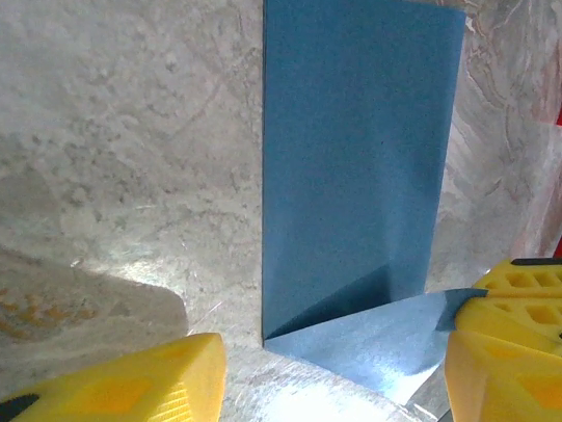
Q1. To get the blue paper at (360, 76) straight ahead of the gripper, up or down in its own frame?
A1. up

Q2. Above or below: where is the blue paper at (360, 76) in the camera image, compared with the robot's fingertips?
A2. above

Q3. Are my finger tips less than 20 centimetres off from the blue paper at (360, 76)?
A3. yep

